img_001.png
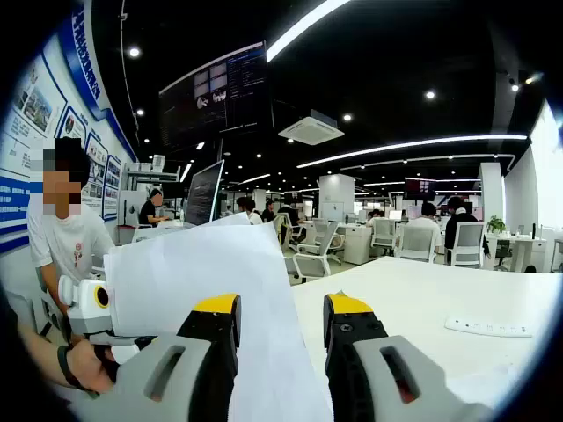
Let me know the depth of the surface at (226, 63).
From where the picture was taken, the surface at (226, 63) is about 0.506 meters away.
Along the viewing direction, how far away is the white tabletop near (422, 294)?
The estimated depth of the white tabletop near (422, 294) from the camera is 0.393 meters.
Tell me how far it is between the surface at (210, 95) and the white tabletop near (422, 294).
A string stretched from the surface at (210, 95) to the white tabletop near (422, 294) would measure 1.000 meters.
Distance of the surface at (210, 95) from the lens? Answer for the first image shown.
Relative to the camera, the surface at (210, 95) sits at a depth of 0.572 meters.
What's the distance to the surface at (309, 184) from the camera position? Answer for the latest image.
The distance between the lens and the surface at (309, 184) is 4.986 meters.
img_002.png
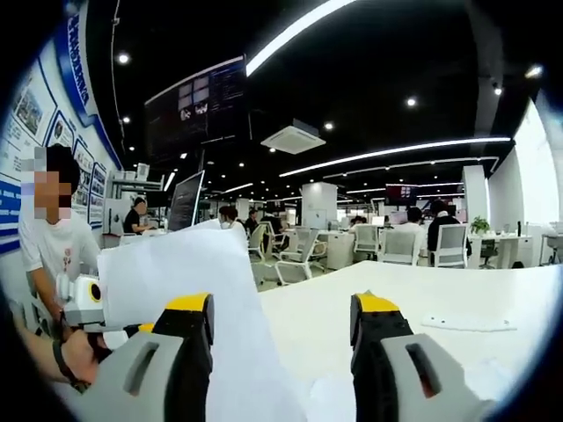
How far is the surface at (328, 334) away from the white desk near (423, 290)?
The distance of the surface at (328, 334) from the white desk near (423, 290) is about 0.397 meters.
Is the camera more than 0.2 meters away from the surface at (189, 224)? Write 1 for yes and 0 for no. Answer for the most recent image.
1
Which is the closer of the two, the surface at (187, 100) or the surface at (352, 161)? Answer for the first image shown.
Comparing how far the surface at (187, 100) and the surface at (352, 161) are from the camera, the nearer is the surface at (187, 100).
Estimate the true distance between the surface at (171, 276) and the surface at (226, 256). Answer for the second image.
The vector from the surface at (171, 276) to the surface at (226, 256) has a length of 0.081 meters.
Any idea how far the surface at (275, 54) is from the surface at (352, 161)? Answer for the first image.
The surface at (352, 161) lies at a distance from the surface at (275, 54) of about 3.881 meters.
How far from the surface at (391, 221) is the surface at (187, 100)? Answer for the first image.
Measured point to point, the surface at (187, 100) and the surface at (391, 221) are 3.672 meters apart.
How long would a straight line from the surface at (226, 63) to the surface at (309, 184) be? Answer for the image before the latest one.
The real-world distance between the surface at (226, 63) and the surface at (309, 184) is approximately 4.586 meters.
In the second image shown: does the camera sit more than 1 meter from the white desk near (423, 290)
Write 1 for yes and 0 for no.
0
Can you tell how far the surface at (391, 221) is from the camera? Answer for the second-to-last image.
The z-distance from the camera to the surface at (391, 221) is 3.187 meters.
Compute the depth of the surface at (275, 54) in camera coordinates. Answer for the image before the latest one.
Relative to the camera, the surface at (275, 54) sits at a depth of 1.352 meters.
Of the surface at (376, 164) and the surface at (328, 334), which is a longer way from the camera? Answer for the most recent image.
Of the surface at (376, 164) and the surface at (328, 334), the camera is farther from the surface at (376, 164).
